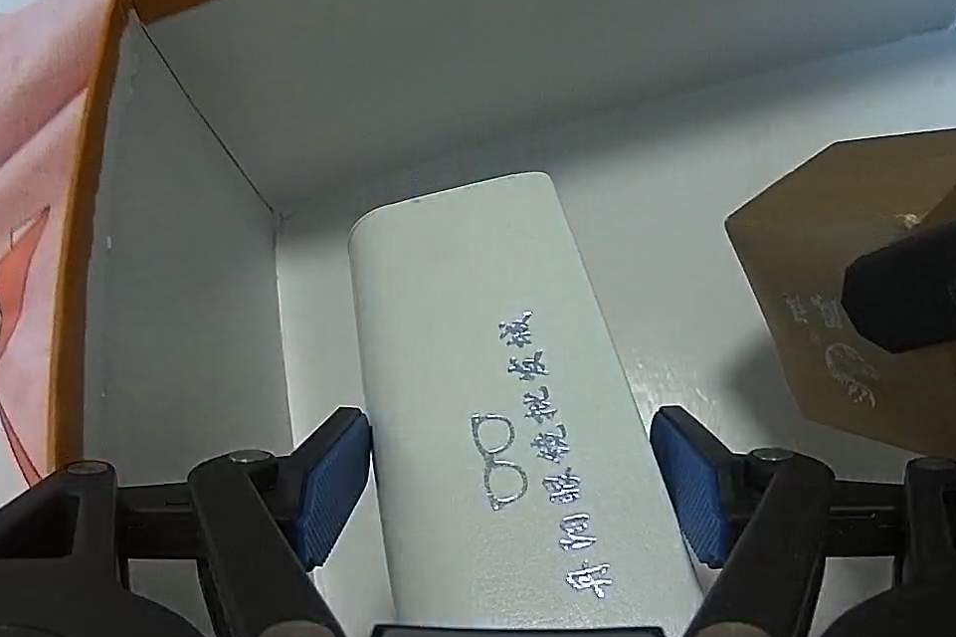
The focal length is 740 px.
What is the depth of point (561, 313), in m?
0.153
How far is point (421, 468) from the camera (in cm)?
13.6
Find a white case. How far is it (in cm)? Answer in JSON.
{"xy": [503, 378], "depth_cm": 14.5}
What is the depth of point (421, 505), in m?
0.132
